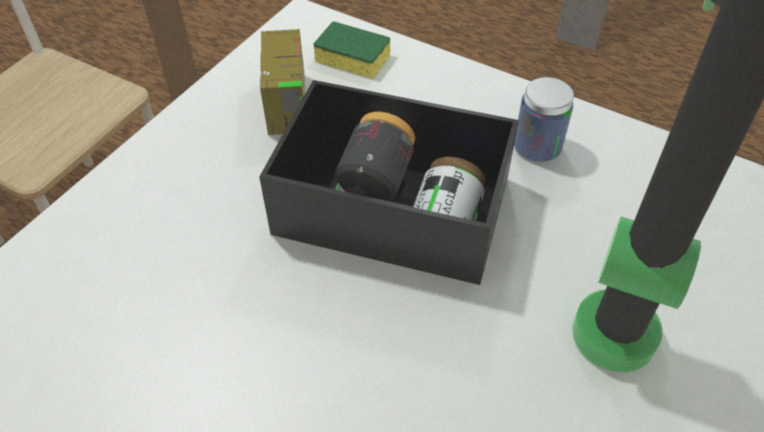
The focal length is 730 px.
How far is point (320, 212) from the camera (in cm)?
95.2
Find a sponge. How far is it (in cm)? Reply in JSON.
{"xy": [352, 49], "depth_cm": 122.9}
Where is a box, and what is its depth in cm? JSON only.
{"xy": [281, 77], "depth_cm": 109.4}
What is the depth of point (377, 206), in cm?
90.7
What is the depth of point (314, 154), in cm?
112.1
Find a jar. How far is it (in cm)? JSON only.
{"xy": [376, 157], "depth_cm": 91.4}
